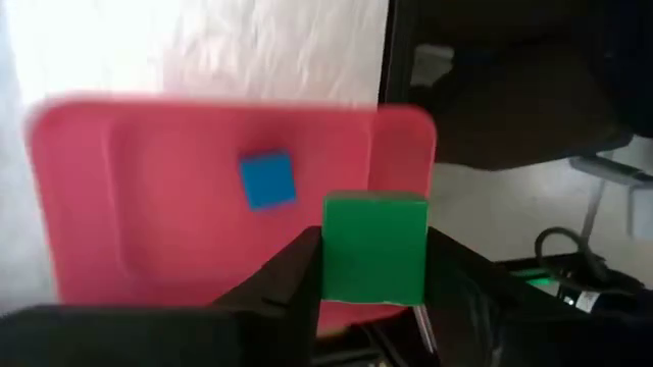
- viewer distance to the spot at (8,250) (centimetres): 19.4
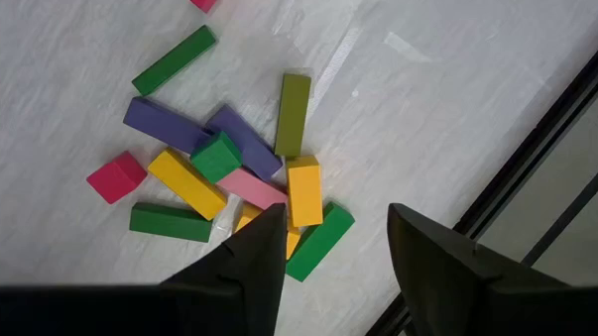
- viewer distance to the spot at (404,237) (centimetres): 9.1
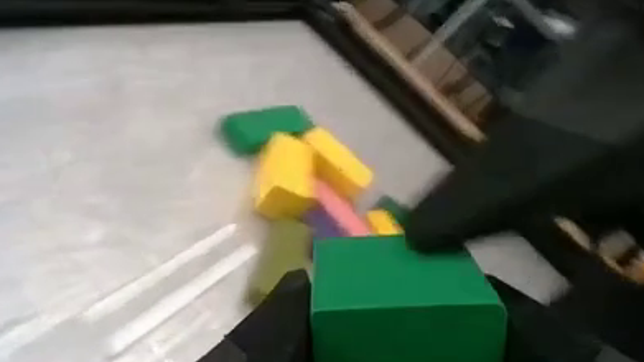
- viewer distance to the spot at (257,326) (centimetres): 7.9
